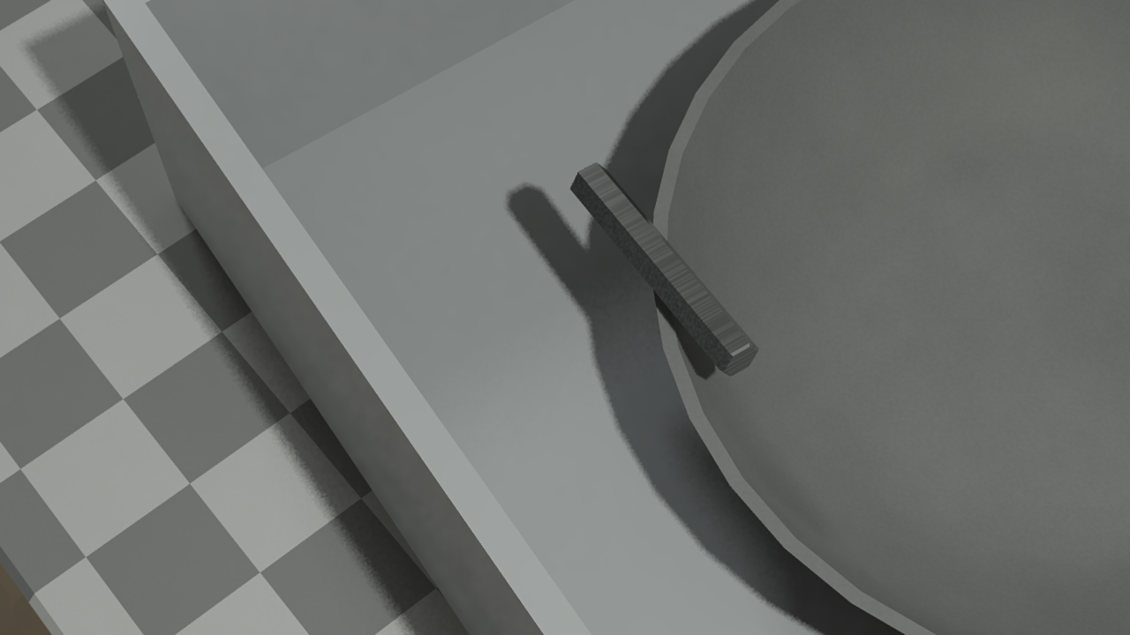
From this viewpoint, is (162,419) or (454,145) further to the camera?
(454,145)

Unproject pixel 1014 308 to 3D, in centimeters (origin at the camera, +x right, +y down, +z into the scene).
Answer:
(10.0, -0.2, 40.7)

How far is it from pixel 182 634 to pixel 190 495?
3.1 cm

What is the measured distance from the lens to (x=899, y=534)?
37.4 centimetres

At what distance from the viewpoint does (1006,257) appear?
41.4 cm

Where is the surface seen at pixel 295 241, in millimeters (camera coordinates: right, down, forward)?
(-50, -14, 338)

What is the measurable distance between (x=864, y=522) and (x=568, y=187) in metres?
0.11

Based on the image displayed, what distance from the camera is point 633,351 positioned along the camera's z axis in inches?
16.05

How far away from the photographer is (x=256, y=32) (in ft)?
1.29

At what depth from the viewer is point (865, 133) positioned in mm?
419

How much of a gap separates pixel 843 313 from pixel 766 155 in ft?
0.13

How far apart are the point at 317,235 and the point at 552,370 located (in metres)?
0.07

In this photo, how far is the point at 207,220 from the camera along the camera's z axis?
15.89 inches

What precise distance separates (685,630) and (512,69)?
5.79 inches

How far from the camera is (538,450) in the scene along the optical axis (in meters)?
0.40

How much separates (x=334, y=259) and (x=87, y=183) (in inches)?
2.54

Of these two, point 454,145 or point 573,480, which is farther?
point 454,145

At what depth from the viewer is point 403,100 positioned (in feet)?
1.45

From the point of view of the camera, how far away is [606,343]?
1.341 feet

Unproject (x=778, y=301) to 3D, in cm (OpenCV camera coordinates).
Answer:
(4.6, -0.4, 40.0)
